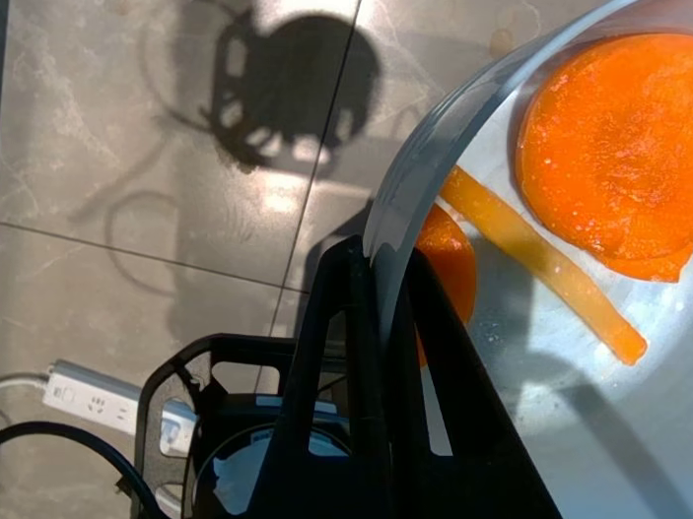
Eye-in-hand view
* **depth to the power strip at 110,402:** 84.8 cm
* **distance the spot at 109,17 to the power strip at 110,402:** 48.4 cm
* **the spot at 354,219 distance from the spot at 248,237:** 13.5 cm
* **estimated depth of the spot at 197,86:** 74.5 cm
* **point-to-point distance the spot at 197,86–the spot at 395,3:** 24.2 cm
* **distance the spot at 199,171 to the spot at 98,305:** 22.8 cm
